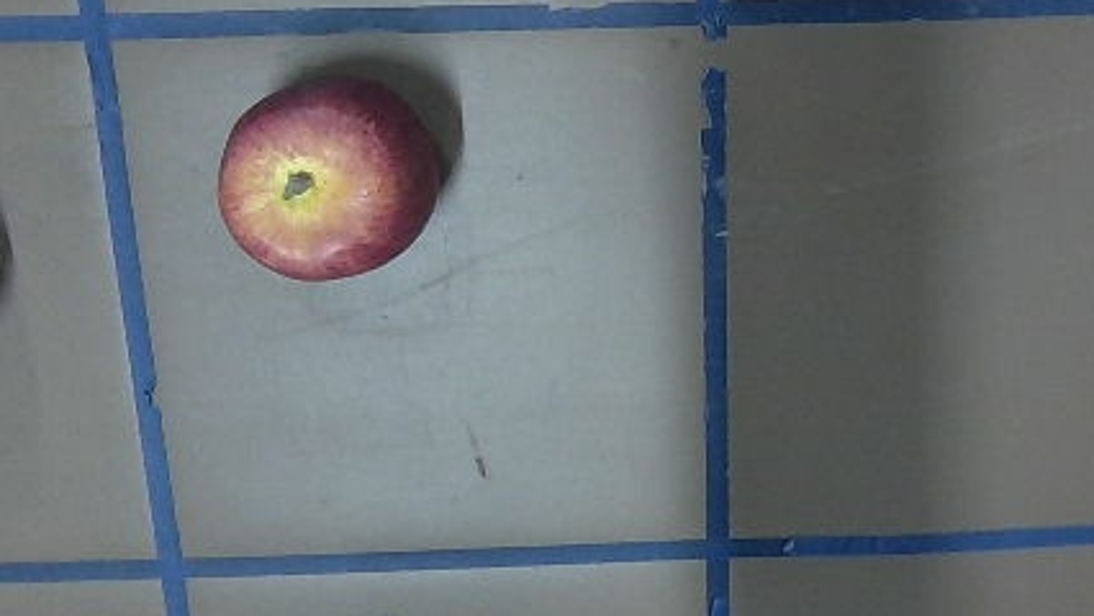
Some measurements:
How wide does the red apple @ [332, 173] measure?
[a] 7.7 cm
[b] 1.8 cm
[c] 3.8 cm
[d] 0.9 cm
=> a
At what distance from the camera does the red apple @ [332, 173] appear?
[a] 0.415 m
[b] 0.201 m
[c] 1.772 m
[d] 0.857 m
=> a
